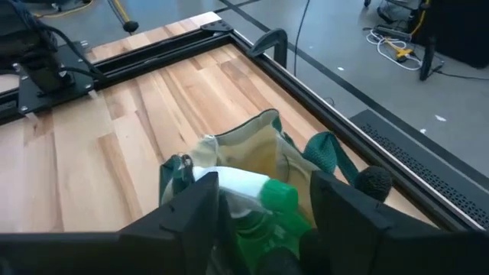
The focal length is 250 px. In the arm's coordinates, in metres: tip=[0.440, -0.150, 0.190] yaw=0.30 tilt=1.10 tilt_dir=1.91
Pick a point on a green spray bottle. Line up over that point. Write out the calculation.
Green spray bottle: at (269, 195)
Spot straight below the gripper: (266, 192)
Error right in the image ≈ 0.002 m
Error up in the image ≈ -0.002 m
Image right, in the arm's axes = (cos(yaw), sin(yaw)) = (cos(0.30), sin(0.30)) = (0.955, 0.296)
Image up, in the arm's axes = (-sin(yaw), cos(yaw)) = (-0.296, 0.955)
Move = error right · image right + error up · image up = 0.002 · (0.955, 0.296) + (-0.002) · (-0.296, 0.955) = (0.003, -0.001) m
New position = tip + move = (0.440, -0.150) + (0.003, -0.001) = (0.443, -0.151) m
Distance to move = √(0.003² + (-0.001)²) = 0.003 m
Lined up already (within 0.02 m)? 0.003 < 0.02, so yes
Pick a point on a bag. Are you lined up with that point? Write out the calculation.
Bag: at (255, 148)
Spot straight below the gripper: (266, 192)
Error right in the image ≈ -0.004 m
Error up in the image ≈ 0.070 m
Image right, in the arm's axes = (cos(yaw), sin(yaw)) = (cos(0.30), sin(0.30)) = (0.955, 0.296)
Image up, in the arm's axes = (-sin(yaw), cos(yaw)) = (-0.296, 0.955)
Move = error right · image right + error up · image up = -0.004 · (0.955, 0.296) + 0.070 · (-0.296, 0.955) = (-0.025, 0.066) m
New position = tip + move = (0.440, -0.150) + (-0.025, 0.066) = (0.415, -0.084) m
Distance to move = √((-0.025)² + 0.066²) = 0.071 m
Lined up (within 0.02 m)? 0.071 ≥ 0.02, so no
